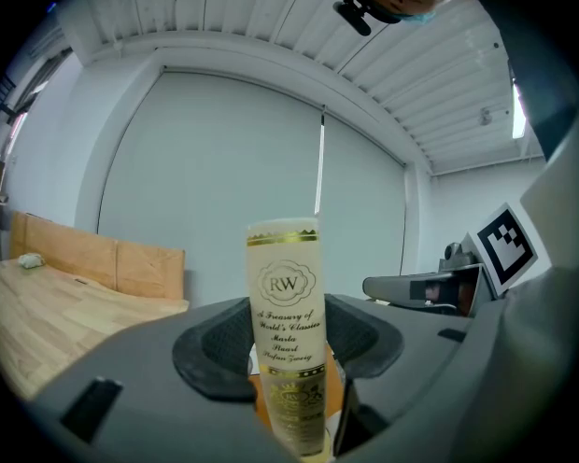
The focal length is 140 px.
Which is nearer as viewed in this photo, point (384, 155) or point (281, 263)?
point (281, 263)

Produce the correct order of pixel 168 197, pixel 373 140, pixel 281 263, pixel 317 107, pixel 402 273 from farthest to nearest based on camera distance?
pixel 402 273
pixel 373 140
pixel 317 107
pixel 168 197
pixel 281 263

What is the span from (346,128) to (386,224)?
129.7 cm

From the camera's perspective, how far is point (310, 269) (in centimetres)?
6.9

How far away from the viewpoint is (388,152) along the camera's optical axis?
5.537ft

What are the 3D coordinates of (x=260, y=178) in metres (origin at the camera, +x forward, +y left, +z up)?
(1.006, 0.220, 0.396)

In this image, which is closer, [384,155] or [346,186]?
[346,186]

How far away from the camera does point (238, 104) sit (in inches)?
35.63

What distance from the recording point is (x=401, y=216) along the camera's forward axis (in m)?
1.834

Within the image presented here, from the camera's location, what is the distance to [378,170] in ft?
5.235

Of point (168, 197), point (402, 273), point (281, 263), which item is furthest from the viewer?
point (402, 273)

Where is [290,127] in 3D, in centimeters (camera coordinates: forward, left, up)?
(109.7, -1.6, 93.7)

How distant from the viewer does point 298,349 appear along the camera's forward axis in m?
0.071

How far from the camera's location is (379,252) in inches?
62.70

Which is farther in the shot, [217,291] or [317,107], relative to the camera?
[317,107]

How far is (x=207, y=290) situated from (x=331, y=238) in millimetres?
1105

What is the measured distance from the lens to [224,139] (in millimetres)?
886

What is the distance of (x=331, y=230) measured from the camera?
4.174 ft

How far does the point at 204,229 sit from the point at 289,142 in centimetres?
97.2

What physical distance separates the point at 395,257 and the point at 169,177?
2685mm

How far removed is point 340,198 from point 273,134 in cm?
84.2

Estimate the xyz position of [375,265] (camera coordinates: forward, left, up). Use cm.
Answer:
(157.1, -106.6, -42.3)

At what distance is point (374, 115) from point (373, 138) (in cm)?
33.8
